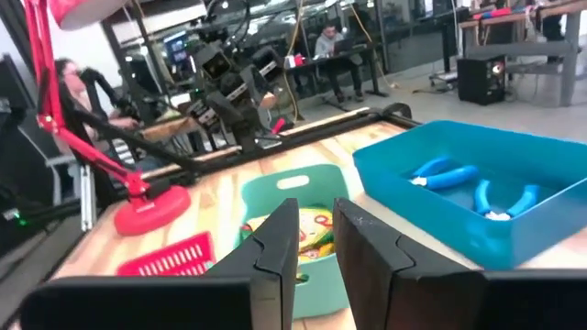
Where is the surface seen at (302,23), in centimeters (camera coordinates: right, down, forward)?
(15.6, -207.2, 441.8)

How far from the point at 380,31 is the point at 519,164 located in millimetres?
4649

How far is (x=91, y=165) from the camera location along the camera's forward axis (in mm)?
673

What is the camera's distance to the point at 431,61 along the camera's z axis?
15.290ft

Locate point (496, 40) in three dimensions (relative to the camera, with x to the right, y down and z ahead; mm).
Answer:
(2235, -1341, 3239)

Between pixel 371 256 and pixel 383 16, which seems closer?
pixel 371 256

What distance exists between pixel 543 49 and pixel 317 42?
2703 mm

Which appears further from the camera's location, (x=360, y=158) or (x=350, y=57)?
(x=350, y=57)

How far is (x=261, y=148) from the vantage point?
2.513 ft

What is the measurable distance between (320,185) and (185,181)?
1.306 feet

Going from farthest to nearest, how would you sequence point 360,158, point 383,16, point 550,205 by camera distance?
point 383,16 > point 360,158 > point 550,205

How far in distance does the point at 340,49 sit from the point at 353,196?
173.76 inches

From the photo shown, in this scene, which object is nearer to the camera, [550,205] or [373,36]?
[550,205]

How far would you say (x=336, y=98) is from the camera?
473.8 cm

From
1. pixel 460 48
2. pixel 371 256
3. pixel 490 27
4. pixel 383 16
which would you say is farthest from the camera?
pixel 383 16

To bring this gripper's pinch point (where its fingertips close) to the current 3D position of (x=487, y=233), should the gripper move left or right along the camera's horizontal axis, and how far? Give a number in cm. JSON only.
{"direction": "right", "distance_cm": 17.5}

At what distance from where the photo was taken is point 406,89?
448.7cm

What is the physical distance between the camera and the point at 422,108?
3.536 metres

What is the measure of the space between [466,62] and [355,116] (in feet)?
10.135

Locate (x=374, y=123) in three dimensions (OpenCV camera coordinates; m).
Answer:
(0.221, -0.108, 0.799)

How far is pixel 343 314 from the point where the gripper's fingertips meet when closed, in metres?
0.222

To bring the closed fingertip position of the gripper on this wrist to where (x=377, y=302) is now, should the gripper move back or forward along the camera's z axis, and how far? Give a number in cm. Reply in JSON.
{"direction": "back", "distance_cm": 3.6}

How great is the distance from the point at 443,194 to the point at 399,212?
0.235 ft

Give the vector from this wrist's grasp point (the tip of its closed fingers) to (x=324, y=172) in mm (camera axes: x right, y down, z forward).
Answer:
(35, -6, 317)

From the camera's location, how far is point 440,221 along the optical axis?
33.4 centimetres

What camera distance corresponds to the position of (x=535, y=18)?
266.2cm

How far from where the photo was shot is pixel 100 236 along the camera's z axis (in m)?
0.577
